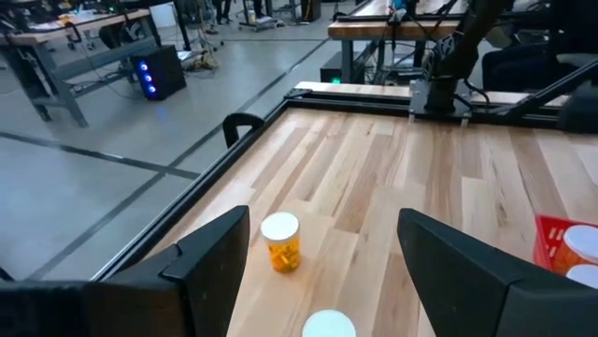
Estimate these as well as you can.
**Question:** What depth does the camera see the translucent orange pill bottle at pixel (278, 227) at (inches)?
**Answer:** 13.9

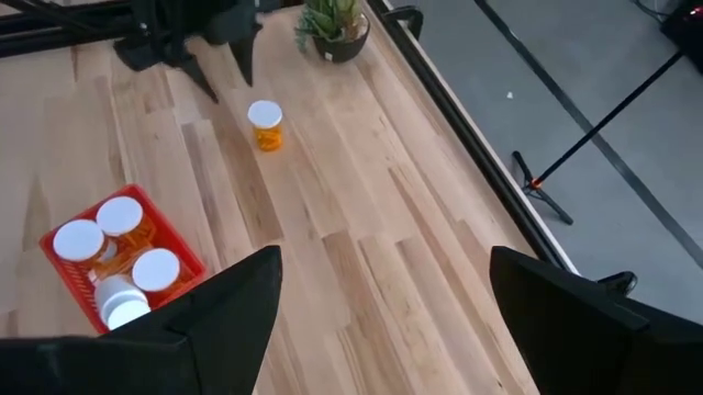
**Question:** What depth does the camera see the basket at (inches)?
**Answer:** 14.7

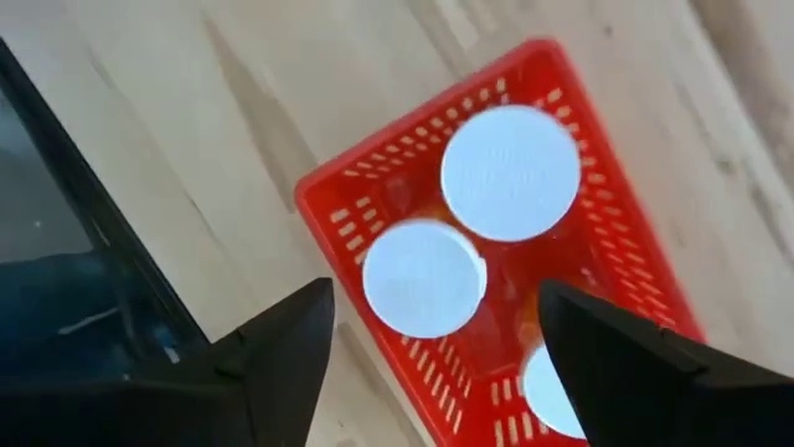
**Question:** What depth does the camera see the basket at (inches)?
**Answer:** 8.3

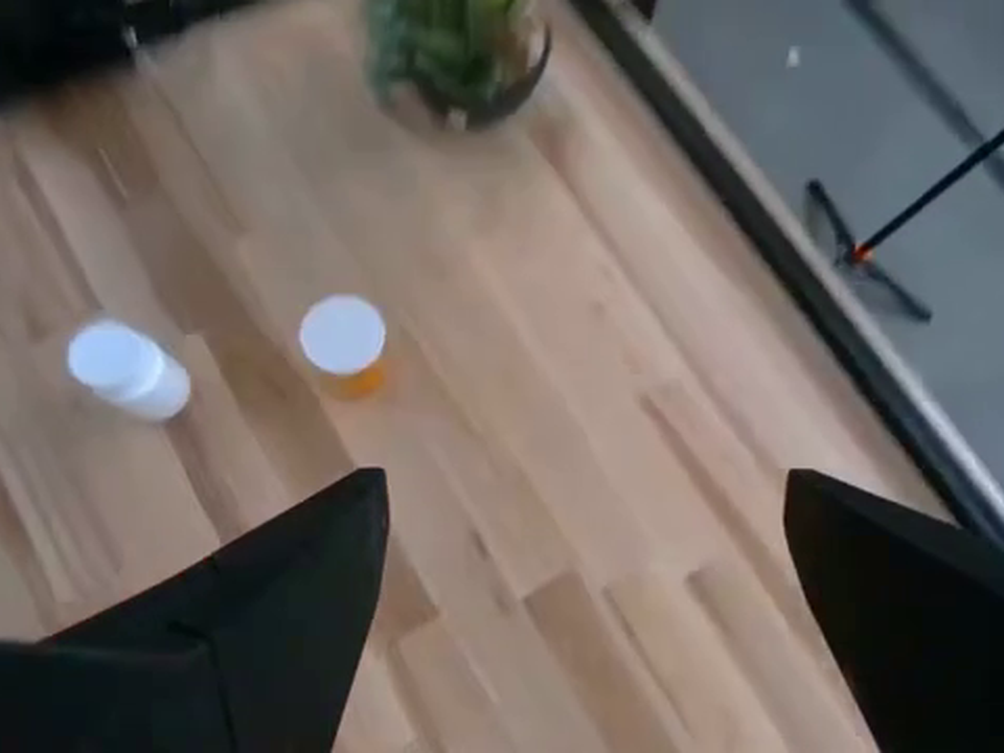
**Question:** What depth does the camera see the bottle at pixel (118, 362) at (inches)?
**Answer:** 13.7

